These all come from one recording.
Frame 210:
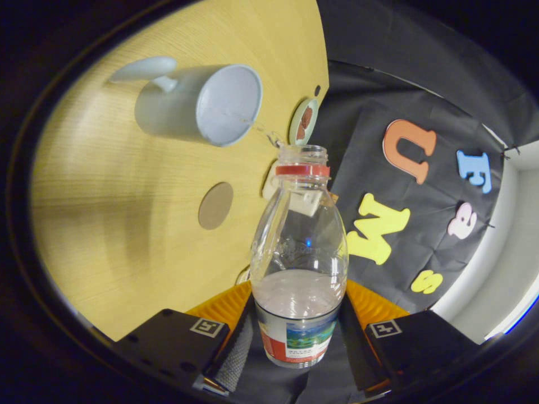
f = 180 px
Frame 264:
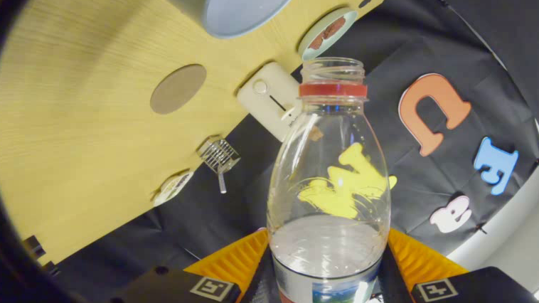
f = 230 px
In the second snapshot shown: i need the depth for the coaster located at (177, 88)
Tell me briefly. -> 14.5 inches or so.
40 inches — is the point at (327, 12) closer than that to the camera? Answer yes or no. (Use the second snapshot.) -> yes
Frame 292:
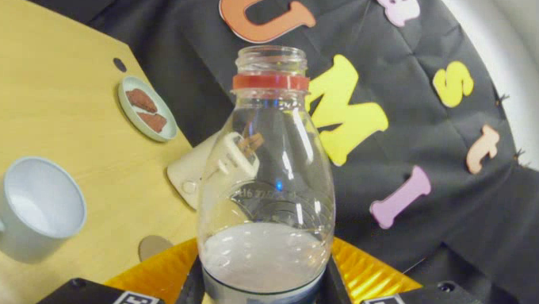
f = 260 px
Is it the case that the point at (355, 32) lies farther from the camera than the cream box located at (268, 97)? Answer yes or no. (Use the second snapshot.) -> yes
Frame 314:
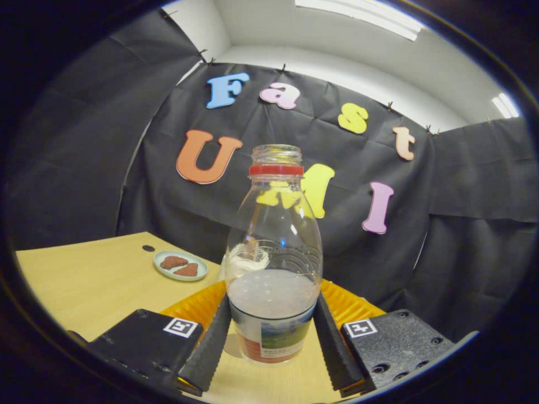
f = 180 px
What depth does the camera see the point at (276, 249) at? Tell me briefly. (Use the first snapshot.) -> Approximately 3.7 inches.
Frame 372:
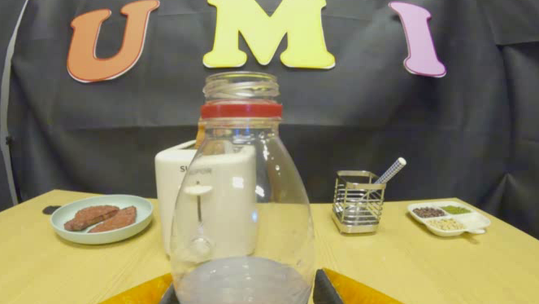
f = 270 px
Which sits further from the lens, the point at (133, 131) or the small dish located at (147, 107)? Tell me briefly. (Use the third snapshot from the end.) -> Looks like the small dish located at (147, 107).
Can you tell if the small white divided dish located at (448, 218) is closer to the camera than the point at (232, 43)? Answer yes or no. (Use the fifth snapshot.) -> yes
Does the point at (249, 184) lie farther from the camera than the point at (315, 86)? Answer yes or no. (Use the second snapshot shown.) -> yes
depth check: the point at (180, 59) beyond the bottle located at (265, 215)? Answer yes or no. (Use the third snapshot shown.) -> yes
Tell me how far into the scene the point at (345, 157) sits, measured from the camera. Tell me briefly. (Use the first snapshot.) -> Somewhere near 28.8 inches.
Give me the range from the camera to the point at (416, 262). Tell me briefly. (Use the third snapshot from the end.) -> Maybe 37.9 inches.
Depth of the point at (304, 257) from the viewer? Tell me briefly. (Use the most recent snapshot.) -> About 4.0 inches from the camera.
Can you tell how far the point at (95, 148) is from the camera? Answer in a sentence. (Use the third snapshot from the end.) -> That's 14.8 inches.
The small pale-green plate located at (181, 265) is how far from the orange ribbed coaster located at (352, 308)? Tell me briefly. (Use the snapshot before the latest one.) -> Straight line: 24.9 inches.
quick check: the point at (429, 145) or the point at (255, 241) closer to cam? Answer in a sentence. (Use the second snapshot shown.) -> The nearer one is the point at (255, 241).
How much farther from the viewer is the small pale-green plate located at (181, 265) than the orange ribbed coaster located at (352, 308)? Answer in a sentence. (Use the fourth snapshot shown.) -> The small pale-green plate located at (181, 265) is farther by 19.0 inches.
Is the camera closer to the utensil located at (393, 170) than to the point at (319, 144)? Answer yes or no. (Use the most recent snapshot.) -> yes
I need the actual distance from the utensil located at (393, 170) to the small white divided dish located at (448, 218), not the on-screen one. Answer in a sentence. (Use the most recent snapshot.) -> They're about 8.3 inches apart.
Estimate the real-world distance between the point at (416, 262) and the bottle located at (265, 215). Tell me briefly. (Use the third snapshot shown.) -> approx 48.9 inches
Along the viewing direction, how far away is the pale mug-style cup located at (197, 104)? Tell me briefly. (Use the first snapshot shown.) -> 3.9 inches from the camera.
